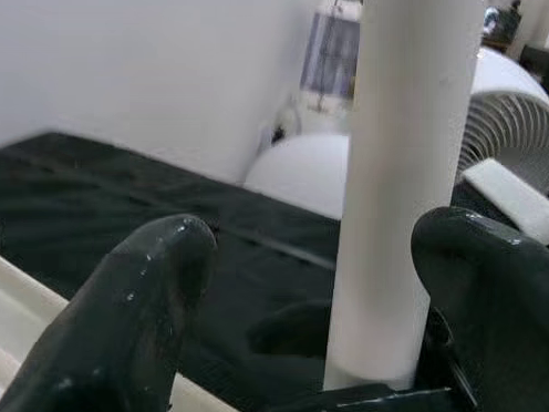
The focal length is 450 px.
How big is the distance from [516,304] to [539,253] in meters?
0.010

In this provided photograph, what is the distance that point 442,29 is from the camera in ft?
0.425

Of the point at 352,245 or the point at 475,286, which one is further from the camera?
the point at 352,245

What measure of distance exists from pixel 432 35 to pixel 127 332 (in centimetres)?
11.7

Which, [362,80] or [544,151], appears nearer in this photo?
[362,80]

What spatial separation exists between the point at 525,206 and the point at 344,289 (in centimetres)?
7.5

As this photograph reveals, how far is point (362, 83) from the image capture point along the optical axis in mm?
147

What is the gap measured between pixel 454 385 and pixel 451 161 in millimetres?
92

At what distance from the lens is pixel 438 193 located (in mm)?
153

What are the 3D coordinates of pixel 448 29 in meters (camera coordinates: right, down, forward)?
(0.051, -0.052, 0.130)

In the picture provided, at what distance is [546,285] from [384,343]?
11.8cm

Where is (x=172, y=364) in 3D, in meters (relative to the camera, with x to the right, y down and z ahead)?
(-0.018, 0.027, 0.078)

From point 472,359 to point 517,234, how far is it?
0.024m

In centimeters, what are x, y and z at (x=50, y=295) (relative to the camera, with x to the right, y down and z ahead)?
(-15.7, 6.2, 31.6)

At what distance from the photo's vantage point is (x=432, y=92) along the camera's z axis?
137 millimetres

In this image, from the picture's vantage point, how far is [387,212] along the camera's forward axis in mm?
156

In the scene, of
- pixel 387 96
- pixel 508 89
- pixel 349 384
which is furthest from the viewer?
pixel 508 89

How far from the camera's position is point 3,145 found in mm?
585

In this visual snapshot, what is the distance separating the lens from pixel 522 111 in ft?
1.974

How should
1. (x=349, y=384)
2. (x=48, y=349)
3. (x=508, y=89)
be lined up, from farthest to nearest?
1. (x=508, y=89)
2. (x=349, y=384)
3. (x=48, y=349)

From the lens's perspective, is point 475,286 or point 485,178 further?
point 485,178

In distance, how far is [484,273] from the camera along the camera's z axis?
7.6cm

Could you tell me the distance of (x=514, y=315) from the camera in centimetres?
6.7
